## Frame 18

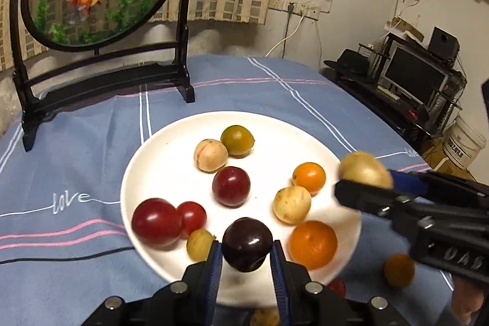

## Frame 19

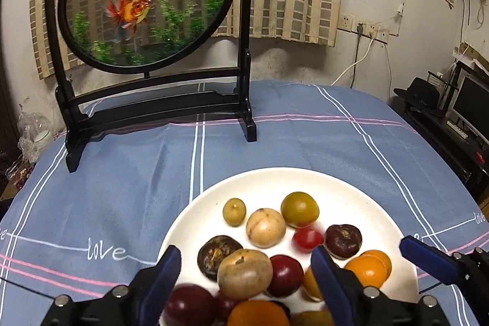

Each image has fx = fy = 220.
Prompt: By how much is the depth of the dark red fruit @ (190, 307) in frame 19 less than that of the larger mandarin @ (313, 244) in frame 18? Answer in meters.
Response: 0.038m

